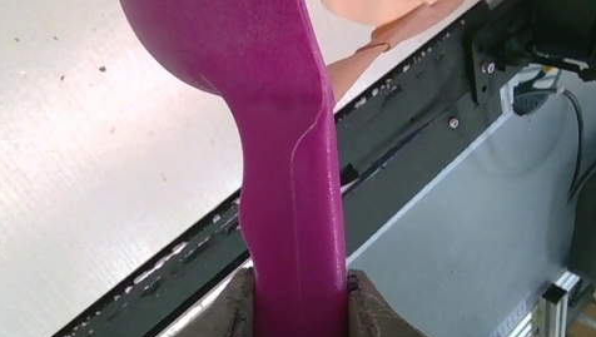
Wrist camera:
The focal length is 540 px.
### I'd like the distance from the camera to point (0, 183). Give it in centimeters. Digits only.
25.8

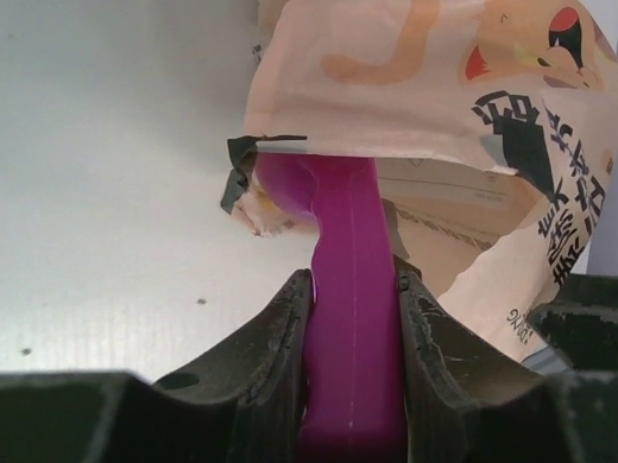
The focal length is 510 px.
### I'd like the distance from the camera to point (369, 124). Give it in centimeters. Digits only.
16.6

